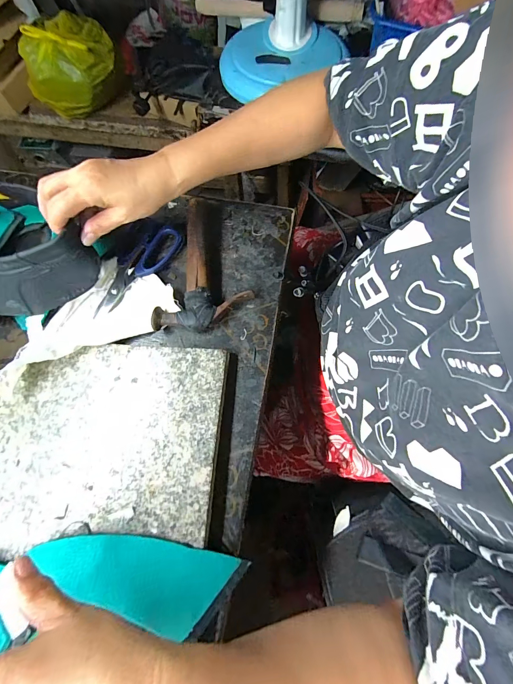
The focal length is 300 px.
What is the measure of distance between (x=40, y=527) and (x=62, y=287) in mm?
235

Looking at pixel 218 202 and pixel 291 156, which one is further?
pixel 218 202

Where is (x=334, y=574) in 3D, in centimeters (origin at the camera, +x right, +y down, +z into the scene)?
(10.6, 29.3, 44.8)

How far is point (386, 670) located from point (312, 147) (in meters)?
0.463

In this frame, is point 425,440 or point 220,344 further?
point 220,344

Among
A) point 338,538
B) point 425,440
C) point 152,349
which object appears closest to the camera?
point 425,440

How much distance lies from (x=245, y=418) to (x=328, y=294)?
20.4cm

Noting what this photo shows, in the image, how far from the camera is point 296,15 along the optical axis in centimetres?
46.4

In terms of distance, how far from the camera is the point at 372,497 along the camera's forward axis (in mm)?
480

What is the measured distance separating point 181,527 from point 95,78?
1035 mm

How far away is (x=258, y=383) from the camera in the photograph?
1.177 ft

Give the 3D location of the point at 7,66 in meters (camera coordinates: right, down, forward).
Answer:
(-0.715, -0.801, 0.778)

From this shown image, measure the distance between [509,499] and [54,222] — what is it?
0.415 m

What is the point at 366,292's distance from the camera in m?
0.288

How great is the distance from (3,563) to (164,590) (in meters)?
0.151

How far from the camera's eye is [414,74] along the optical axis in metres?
0.197

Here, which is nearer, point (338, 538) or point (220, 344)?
point (220, 344)

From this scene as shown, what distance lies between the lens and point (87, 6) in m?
1.553

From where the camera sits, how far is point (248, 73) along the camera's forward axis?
1.773 feet

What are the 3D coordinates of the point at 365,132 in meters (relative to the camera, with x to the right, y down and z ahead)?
(0.107, -0.206, 0.255)

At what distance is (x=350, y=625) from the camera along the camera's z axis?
271 millimetres

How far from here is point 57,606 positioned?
9.39 inches

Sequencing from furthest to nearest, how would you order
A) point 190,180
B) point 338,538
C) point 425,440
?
point 338,538, point 190,180, point 425,440
